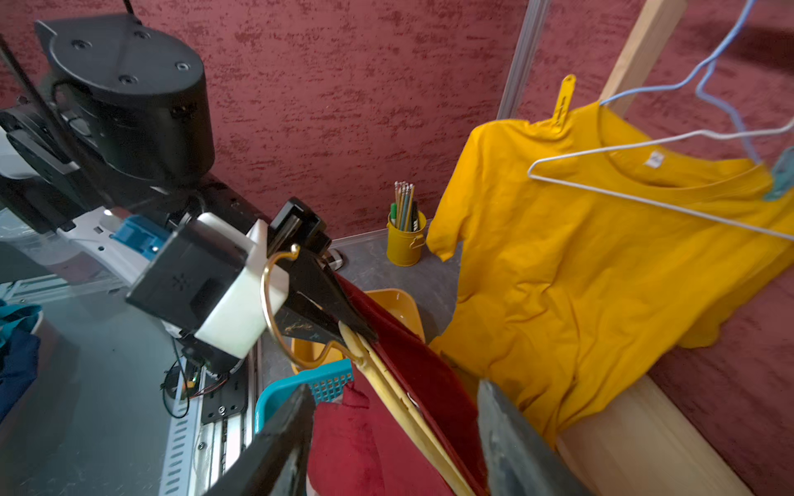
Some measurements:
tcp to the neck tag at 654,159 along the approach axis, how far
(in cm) 27.4 centimetres
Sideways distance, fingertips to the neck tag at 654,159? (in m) right: 0.307 metres
